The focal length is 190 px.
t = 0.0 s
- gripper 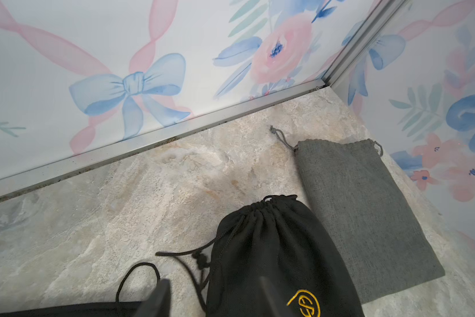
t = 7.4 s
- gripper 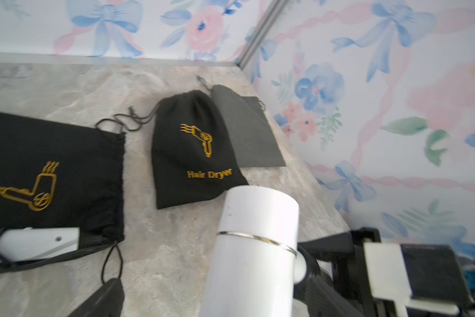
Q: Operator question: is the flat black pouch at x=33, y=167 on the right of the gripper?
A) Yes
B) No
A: B)
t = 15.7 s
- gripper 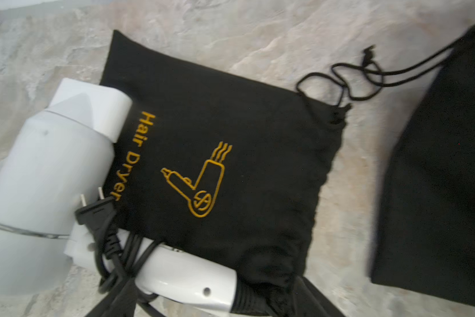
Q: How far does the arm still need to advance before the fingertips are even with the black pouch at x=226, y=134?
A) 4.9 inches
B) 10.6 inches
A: A)
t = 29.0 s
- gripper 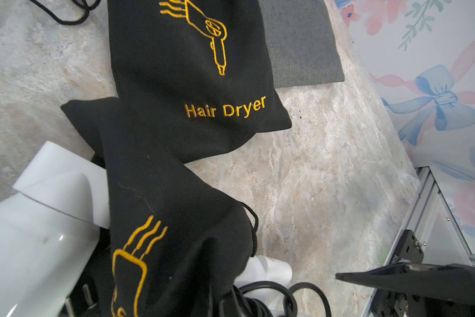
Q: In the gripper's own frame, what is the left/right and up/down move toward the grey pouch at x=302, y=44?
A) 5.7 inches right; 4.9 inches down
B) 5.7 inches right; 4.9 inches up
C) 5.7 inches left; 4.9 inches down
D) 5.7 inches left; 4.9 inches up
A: B)
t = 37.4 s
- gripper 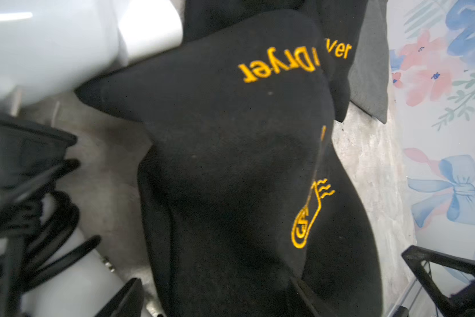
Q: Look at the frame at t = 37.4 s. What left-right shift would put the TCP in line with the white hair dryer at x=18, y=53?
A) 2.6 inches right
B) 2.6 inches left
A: B)
